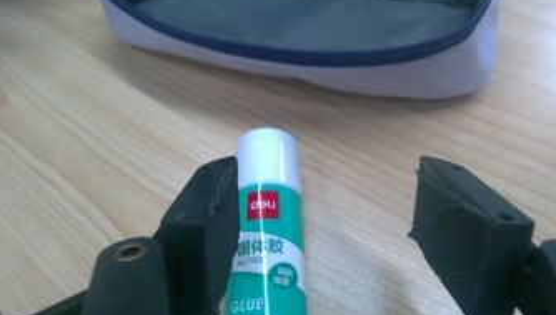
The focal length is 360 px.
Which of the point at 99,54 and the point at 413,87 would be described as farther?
the point at 99,54

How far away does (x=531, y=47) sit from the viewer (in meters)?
0.19

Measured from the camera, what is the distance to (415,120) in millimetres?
166

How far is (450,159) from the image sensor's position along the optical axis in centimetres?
15.0

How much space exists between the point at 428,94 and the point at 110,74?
17.3 centimetres

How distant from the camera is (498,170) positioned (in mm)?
144

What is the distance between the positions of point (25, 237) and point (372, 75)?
15.6 centimetres

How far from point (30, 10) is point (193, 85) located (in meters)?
0.17

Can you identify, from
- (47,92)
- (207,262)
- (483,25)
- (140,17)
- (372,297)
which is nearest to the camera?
(207,262)

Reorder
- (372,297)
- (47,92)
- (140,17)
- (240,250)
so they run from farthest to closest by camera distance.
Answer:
(47,92), (140,17), (372,297), (240,250)

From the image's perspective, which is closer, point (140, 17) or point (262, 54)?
point (262, 54)

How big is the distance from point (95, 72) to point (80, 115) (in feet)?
0.12

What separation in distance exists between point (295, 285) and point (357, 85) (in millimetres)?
95

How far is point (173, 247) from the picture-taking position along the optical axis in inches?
2.70

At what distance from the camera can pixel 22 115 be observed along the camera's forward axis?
199 mm

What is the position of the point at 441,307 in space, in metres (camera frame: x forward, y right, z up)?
(0.114, 0.054, -0.049)

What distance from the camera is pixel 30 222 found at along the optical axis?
0.509ft

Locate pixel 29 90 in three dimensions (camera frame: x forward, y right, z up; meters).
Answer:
(0.213, -0.141, 0.038)

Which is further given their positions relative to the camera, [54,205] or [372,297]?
[54,205]

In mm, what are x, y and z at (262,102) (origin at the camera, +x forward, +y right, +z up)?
(184, -8, 28)

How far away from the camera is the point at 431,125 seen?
0.534 feet

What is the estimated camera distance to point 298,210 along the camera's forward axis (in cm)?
12.5

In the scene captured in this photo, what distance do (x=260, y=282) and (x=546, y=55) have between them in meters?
0.19
